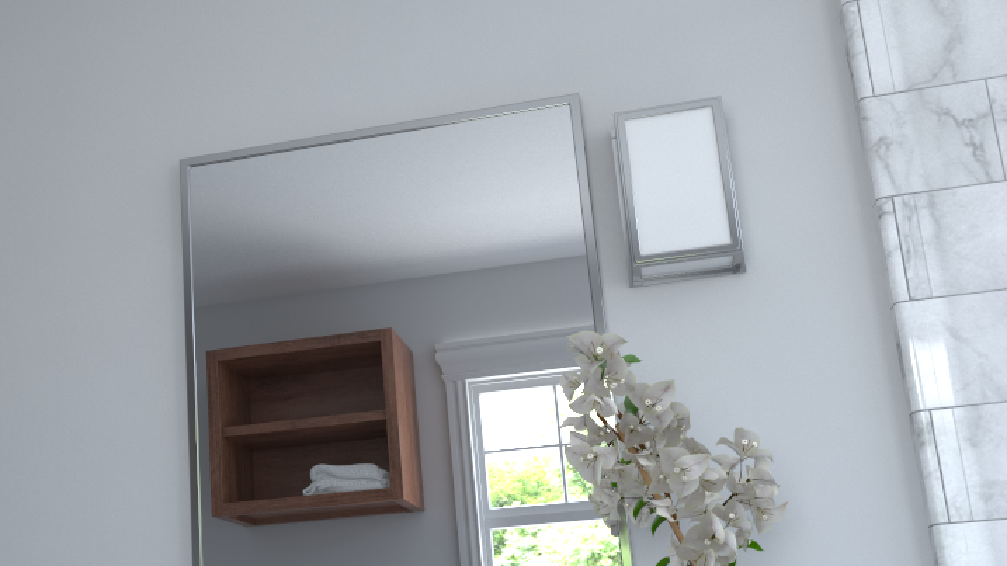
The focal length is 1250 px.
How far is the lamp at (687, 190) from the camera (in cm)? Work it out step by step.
Edges: (664, 106), (689, 278)
Physical size ≈ 26.9 cm
Size in the image = √((689 − 664)² + (278 − 106)²) = 174 px
Distance = focal length × physical size ÷ size in the image = 1250 × 26.9 ÷ 174 = 193.2 cm
